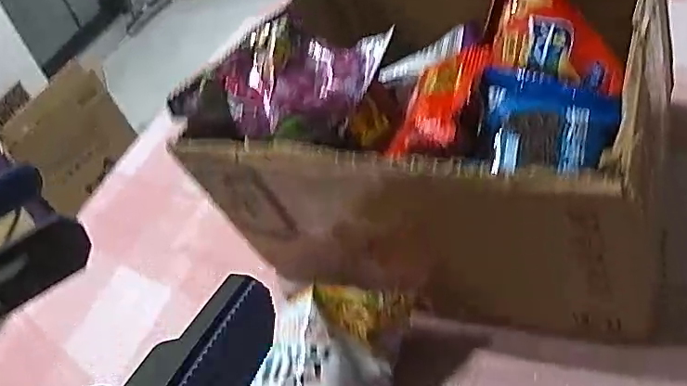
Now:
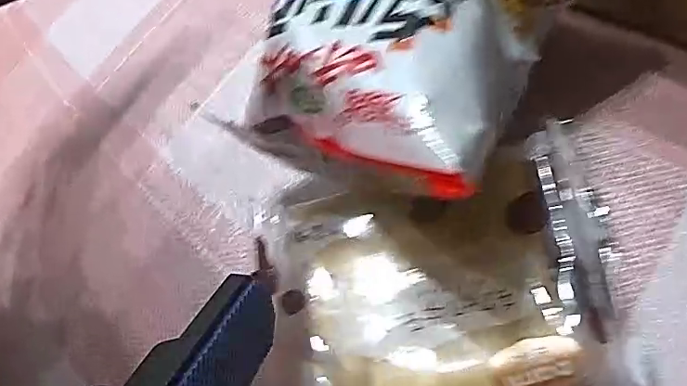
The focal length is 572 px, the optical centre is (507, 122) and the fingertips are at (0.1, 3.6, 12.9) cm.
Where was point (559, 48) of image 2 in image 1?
[413, 346]
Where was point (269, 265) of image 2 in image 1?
out of view
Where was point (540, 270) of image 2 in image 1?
out of view
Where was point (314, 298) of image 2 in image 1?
out of view
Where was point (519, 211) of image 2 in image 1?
out of view
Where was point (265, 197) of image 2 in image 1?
out of view
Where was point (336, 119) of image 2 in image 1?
out of view
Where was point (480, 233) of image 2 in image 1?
out of view
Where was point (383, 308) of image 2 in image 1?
out of view
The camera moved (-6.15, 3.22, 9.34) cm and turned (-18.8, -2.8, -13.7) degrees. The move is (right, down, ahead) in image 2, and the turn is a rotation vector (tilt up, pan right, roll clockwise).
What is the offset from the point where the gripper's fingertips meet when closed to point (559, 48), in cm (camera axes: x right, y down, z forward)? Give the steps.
In image 1: (413, 346)
Lens distortion: too large to triangulate
Depth ≈ 19.1 cm
Right of the camera = (x - centre x) × depth / focal length = (559 - 507) × 19.1 / 572 = 1.7 cm
Down from the camera = (y - centre y) × depth / focal length = (48 - 122) × 19.1 / 572 = -2.5 cm
Offset = (right, down, depth) - fingertips = (1.7, -2.5, 19.1) - (0.1, 3.6, 12.9) = (1.6, -6.1, 6.2) cm
Between the fingers? no
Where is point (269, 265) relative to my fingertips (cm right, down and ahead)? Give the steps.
In image 1: out of view, so can't triangulate
Depth ≈ 14.7 cm
Right of the camera ≈ -6.7 cm
Down from the camera ≈ 4.0 cm
Offset = (right, down, depth) - fingertips = (-6.7, 4.0, 14.7) - (0.1, 3.6, 12.9) = (-6.8, 0.4, 1.8) cm
Between the fingers? no
